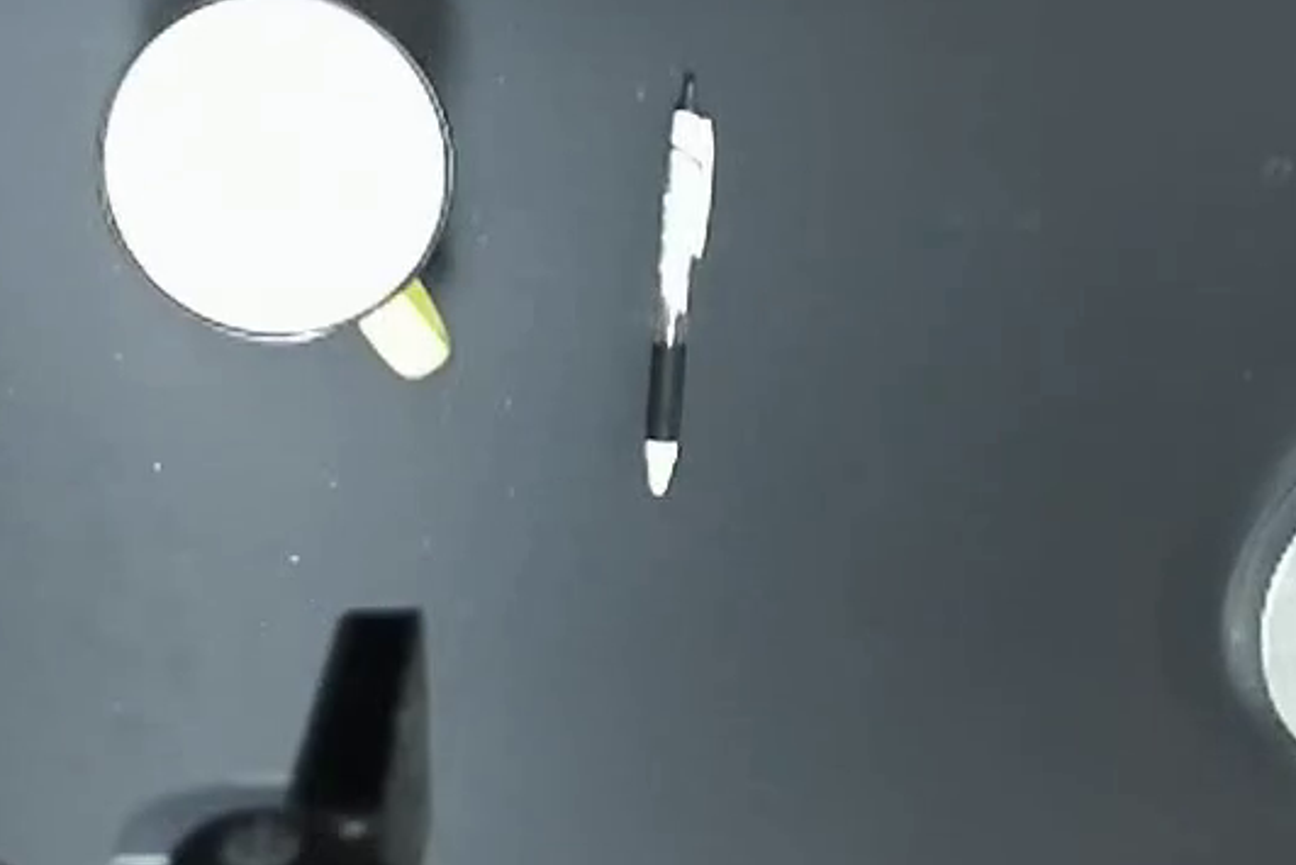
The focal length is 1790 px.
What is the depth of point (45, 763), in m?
0.629
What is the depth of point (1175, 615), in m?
0.669
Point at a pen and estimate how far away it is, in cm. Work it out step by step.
Pixel: (685, 198)
Opposite edges: (656, 496), (697, 105)
Apparent size = sqrt((697 - 656)^2 + (496 - 105)^2) = 393 px
Actual size ≈ 13.4 cm
Depth = focal length * actual size / apparent size = 1790 * 13.4 / 393 = 61.0 cm
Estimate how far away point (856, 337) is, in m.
0.614
